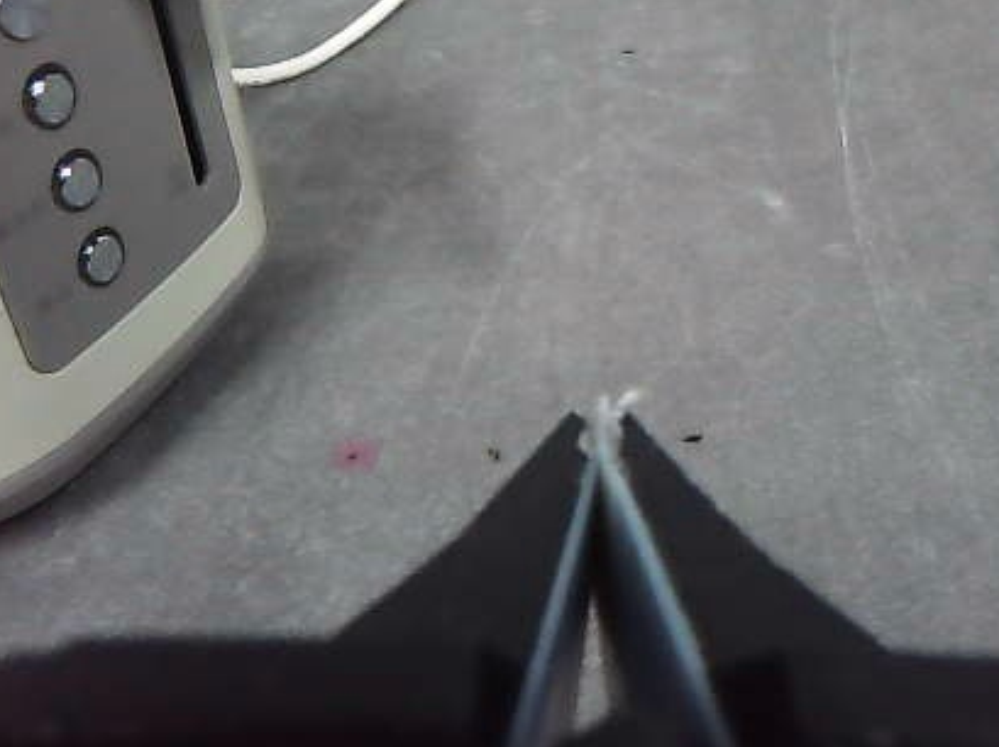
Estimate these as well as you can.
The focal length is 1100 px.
Prompt: How much left-right adjustment before the fingers are lined up with the toaster, in inches?
Response: Left 4.8 inches

